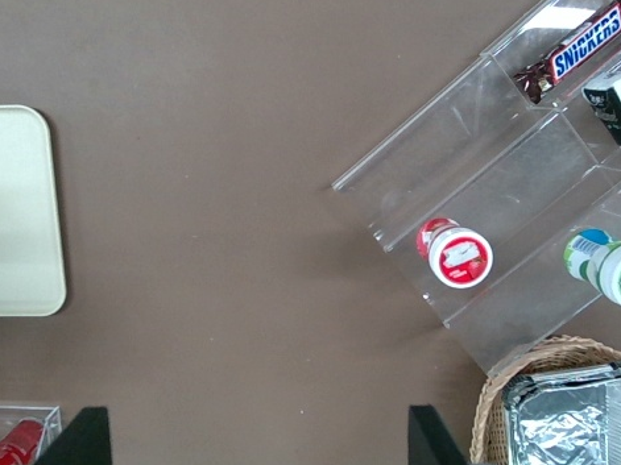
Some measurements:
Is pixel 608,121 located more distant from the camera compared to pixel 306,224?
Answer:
no
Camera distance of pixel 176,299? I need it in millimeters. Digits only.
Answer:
645
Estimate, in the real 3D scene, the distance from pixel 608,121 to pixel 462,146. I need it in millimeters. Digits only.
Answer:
142
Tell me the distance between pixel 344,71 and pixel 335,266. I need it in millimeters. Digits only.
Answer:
227
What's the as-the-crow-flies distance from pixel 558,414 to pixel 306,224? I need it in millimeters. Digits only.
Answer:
347
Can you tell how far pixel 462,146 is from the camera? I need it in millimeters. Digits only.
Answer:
602
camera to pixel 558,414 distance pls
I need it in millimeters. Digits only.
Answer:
582
